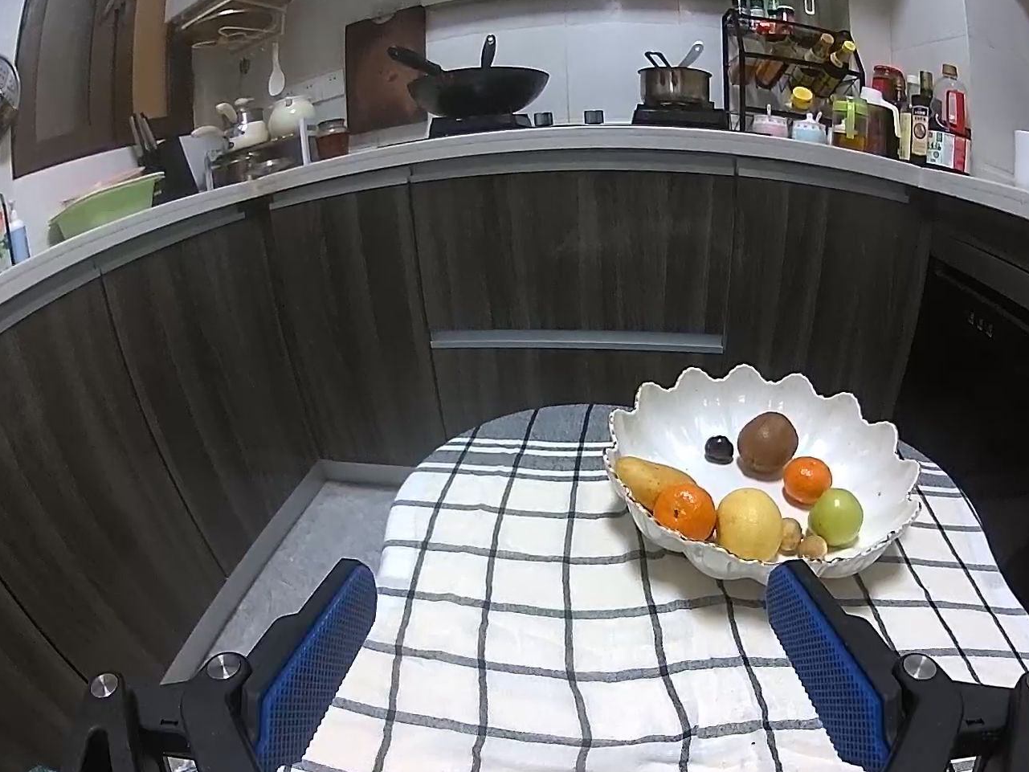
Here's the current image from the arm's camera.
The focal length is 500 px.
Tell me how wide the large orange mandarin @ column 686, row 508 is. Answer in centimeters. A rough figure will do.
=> 5 cm
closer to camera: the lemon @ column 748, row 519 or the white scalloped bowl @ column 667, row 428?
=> The lemon
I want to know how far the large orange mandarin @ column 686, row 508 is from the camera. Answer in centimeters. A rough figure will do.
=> 35 cm
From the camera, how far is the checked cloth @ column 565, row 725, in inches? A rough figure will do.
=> 10 in
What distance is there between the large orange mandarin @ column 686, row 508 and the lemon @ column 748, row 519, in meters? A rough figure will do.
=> 0.05 m
